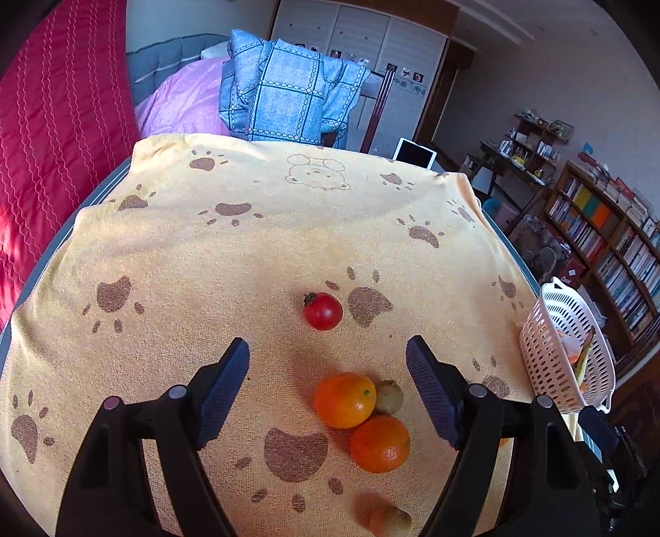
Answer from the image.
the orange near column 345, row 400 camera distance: 13 centimeters
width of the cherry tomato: 3 centimeters
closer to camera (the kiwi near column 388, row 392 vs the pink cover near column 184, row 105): The kiwi
